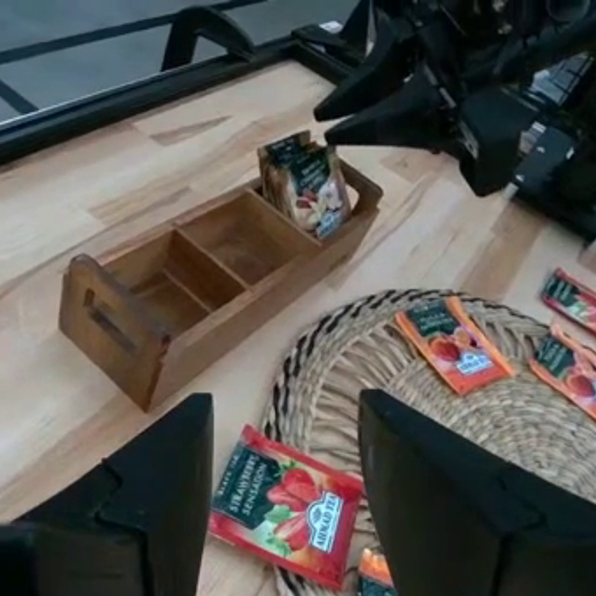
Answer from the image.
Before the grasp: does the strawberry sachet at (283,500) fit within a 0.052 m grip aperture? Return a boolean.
False
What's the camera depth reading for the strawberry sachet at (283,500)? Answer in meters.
Approx. 0.293 m
